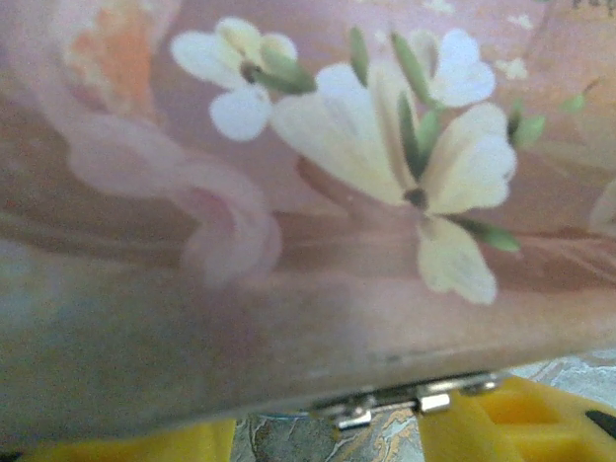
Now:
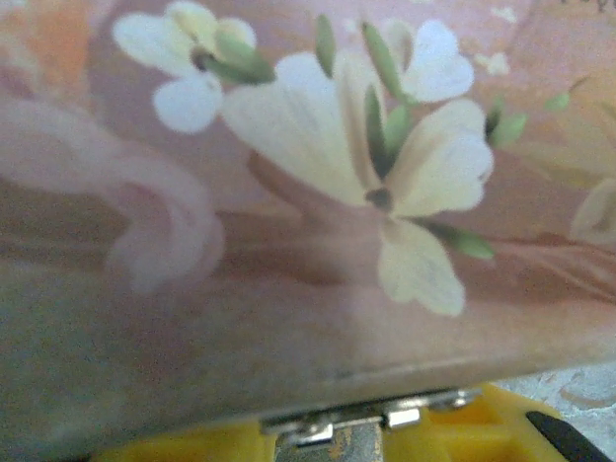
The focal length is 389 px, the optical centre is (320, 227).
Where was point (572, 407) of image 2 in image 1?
[582, 364]
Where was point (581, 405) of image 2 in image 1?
[591, 362]
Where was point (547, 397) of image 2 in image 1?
hidden
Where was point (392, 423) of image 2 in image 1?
on the gripper
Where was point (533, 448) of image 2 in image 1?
on the gripper
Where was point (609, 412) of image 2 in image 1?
out of view
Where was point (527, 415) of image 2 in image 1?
on the gripper
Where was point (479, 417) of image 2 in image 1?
on the gripper
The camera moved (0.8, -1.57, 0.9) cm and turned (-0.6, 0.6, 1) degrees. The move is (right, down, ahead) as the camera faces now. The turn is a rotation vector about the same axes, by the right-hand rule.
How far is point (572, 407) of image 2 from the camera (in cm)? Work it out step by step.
Same point in image 1: (582, 364)
Lens distortion: small
Corrected for the turn = (582, 364) rotated by (0.6, -0.6, -1) degrees = (577, 354)
Parallax in y = 354 - 407 = -53 px
Pixels from centre = 354 - 227 = 127 px
Depth = (focal length * move down - pixels from centre * move ahead) / parallax = (389 * (-1.57) - 127 * 0.9) / (-53) = (-610.73 - 114.3) / (-53) = -725.03 / (-53) = 13.7 cm
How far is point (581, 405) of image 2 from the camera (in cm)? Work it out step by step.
Same point in image 1: (591, 362)
Lens distortion: small
Corrected for the turn = (591, 362) rotated by (0.6, -0.6, -1) degrees = (586, 352)
Parallax in y = 352 - 405 = -53 px
Pixels from centre = 352 - 227 = 125 px
Depth = (focal length * move down - pixels from centre * move ahead) / parallax = (389 * (-1.57) - 125 * 0.9) / (-53) = (-610.73 - 112.5) / (-53) = -723.23 / (-53) = 13.6 cm
